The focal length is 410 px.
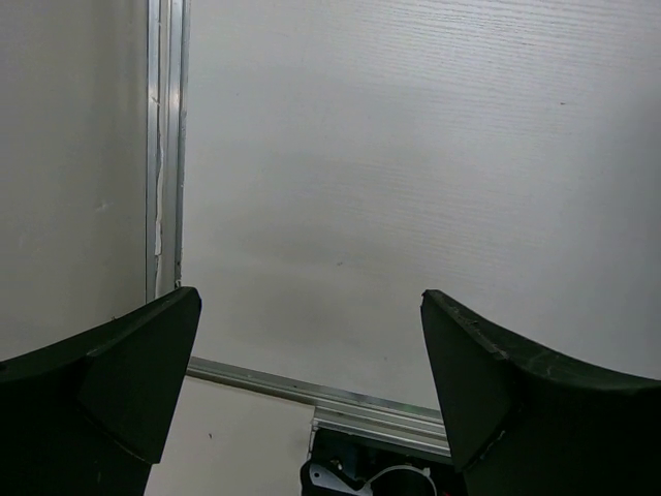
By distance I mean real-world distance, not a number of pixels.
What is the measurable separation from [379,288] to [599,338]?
7.72 inches

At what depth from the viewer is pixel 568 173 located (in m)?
0.318

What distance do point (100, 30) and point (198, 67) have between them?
0.083 metres

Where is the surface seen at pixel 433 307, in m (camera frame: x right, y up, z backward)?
(0.037, -0.018, -0.134)

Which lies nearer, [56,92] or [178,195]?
[56,92]

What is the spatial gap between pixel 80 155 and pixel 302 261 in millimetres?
210

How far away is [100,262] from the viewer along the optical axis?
39.0cm

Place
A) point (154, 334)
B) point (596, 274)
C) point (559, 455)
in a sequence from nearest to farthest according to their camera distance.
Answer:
point (559, 455), point (154, 334), point (596, 274)

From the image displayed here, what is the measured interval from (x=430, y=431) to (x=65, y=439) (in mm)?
402

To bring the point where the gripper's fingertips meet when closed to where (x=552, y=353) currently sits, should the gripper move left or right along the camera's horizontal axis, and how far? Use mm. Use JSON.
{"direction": "right", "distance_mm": 54}

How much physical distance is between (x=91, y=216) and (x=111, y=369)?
1.061 ft

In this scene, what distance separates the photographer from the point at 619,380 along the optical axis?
0.065 m

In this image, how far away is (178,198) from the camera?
38.6cm

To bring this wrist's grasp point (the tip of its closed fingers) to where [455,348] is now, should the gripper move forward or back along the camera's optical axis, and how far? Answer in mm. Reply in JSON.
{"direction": "back", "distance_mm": 39}

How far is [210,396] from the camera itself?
1.435ft

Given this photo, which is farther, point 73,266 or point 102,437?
point 73,266

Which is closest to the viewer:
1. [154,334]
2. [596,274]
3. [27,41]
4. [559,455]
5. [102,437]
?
[559,455]

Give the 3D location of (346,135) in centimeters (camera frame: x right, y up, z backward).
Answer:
(2.0, 9.7, -33.9)

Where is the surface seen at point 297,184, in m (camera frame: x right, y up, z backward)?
(-0.022, 0.059, -0.358)

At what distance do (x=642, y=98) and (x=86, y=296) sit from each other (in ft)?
1.615

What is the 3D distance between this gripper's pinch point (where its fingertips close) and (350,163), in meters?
0.218

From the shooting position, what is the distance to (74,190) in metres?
0.340

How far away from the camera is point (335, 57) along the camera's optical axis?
1.057 ft

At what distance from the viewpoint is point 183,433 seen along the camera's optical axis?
459mm

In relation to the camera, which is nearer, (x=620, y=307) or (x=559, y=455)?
(x=559, y=455)

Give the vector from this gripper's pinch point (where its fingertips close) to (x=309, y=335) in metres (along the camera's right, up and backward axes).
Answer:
(-0.008, -0.066, -0.252)

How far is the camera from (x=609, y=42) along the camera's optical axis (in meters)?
0.288
